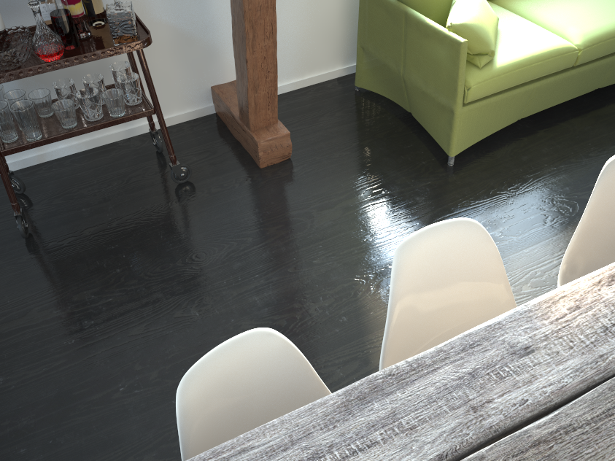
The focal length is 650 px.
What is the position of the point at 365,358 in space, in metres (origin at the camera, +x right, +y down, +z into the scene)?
(0.20, 0.45, 2.26)

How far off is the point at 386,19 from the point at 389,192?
889 millimetres

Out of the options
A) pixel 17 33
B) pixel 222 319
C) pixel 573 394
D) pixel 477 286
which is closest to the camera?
pixel 573 394

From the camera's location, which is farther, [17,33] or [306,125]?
[306,125]

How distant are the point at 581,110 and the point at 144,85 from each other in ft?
7.48

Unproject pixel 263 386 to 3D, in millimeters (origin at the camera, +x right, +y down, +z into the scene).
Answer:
(-93, 333, 1376)

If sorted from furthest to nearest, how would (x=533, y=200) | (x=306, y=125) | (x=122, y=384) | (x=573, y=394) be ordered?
(x=306, y=125), (x=533, y=200), (x=122, y=384), (x=573, y=394)

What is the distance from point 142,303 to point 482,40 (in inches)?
72.7

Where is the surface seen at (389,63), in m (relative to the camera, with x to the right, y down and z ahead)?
(0.42, -0.85, 3.30)

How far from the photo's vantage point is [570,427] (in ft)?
3.77

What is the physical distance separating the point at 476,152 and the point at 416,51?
1.87 feet

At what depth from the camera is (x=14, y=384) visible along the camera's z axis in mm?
2251

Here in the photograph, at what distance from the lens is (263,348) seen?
134cm

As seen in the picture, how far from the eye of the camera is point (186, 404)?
1.25m

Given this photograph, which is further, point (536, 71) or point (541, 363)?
point (536, 71)

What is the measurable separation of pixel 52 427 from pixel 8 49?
4.52 feet

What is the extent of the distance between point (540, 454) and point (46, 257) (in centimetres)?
224

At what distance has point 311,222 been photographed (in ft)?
9.28

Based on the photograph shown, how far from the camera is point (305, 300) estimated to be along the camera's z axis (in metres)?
2.48

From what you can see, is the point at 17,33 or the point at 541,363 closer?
the point at 541,363

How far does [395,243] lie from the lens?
2701mm

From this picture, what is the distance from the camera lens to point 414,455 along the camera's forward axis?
1.12 metres

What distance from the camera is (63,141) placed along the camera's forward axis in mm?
3287
